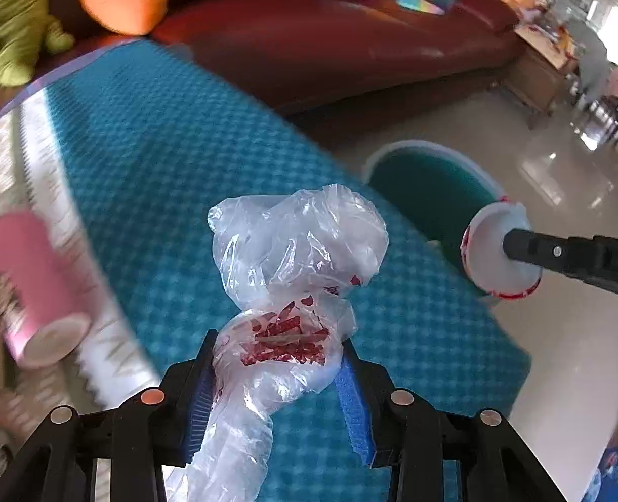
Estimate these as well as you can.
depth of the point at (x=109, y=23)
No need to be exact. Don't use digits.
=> Four hundred ninety-nine millimetres.
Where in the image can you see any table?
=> (x=162, y=146)
